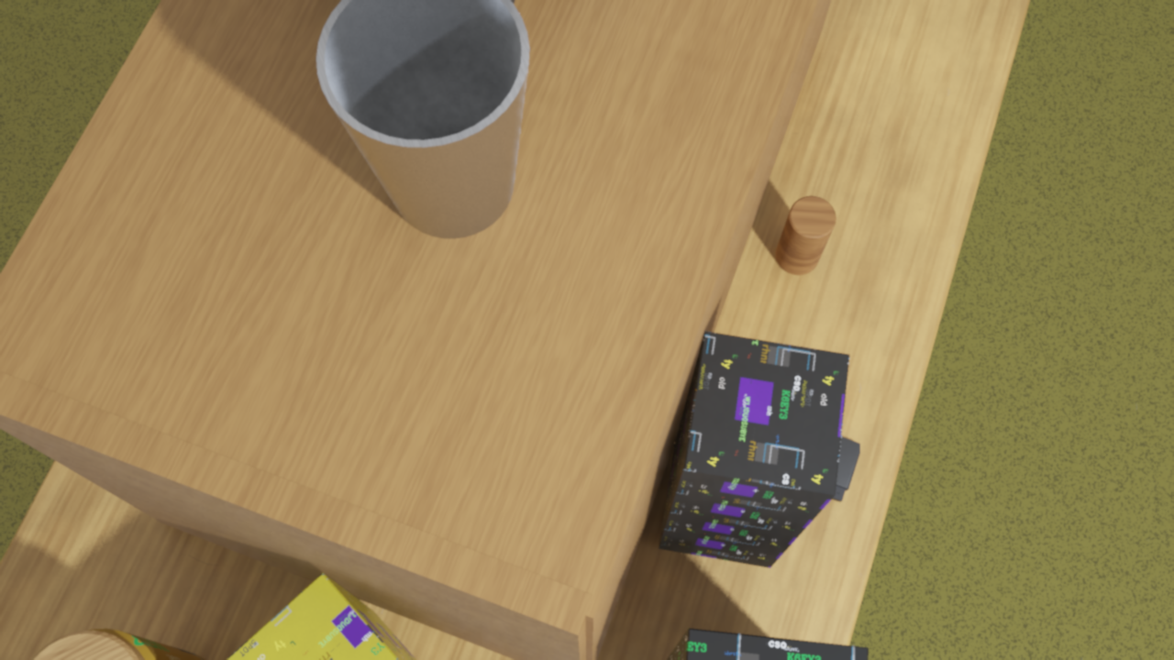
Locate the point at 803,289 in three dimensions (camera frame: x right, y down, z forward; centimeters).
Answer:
(15.4, -2.9, 85.0)

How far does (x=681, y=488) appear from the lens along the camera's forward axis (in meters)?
0.616

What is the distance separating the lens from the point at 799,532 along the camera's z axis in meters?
0.665

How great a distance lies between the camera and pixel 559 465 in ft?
1.649

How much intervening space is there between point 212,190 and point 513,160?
5.80 inches

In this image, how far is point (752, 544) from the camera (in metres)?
0.720

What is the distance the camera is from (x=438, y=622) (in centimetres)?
70.4

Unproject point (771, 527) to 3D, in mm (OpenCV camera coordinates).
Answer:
(103, 110, 666)

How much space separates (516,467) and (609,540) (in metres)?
0.049

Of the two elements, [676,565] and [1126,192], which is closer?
[676,565]

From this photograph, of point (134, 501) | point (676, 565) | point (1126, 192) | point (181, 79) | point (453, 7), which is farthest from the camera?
point (1126, 192)

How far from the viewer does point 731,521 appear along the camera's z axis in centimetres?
66.9

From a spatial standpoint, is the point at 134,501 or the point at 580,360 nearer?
the point at 580,360

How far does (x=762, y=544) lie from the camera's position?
0.713m

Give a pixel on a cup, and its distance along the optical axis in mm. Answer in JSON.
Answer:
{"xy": [431, 96], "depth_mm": 529}

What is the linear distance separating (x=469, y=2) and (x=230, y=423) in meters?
0.202

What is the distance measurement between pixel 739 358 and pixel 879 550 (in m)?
1.219

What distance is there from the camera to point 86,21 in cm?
204.0
